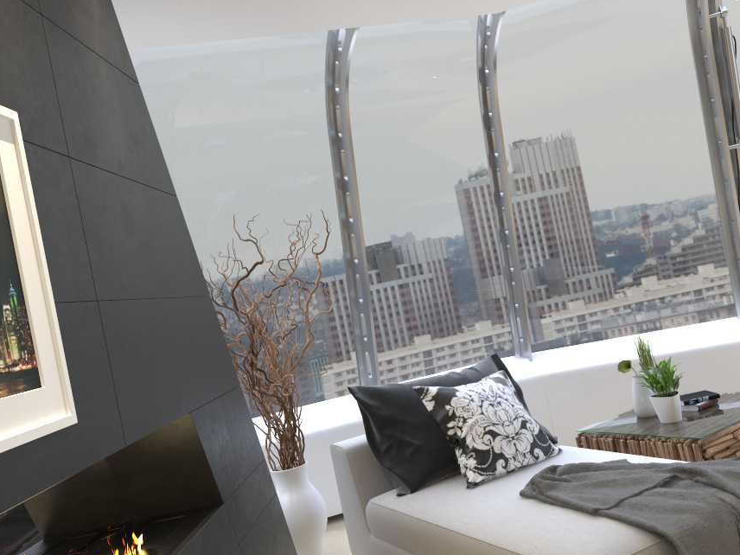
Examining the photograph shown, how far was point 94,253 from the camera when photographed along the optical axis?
2337mm

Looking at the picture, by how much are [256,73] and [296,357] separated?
6.59ft

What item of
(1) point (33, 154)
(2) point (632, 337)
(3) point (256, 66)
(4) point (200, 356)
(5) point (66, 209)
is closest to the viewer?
(1) point (33, 154)

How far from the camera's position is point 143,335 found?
259 centimetres

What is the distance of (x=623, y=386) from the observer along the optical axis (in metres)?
5.47

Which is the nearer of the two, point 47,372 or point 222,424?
point 47,372

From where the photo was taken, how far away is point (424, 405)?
13.3ft

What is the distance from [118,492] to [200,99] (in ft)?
9.12

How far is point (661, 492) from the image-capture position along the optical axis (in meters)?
2.91

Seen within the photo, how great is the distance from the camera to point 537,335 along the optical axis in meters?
6.11

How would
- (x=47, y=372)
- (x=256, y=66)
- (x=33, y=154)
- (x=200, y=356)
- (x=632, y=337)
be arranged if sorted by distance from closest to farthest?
(x=47, y=372) → (x=33, y=154) → (x=200, y=356) → (x=256, y=66) → (x=632, y=337)

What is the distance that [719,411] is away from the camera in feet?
13.9

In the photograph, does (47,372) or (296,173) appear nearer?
(47,372)

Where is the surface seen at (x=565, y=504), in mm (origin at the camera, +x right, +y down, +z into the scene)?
(785, 909, 3049)

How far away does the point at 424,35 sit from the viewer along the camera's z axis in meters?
5.17

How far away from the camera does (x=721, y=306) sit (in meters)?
5.72

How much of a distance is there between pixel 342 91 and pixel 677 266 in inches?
111

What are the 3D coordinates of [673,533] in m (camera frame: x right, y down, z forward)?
(1.04, 0.88, 2.60)

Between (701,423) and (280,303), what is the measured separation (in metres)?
2.87

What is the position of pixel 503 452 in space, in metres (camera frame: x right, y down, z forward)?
(0.66, 0.86, 3.75)

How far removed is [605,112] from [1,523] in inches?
183

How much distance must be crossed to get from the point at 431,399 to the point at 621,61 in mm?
2958

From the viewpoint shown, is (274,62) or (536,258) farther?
(536,258)
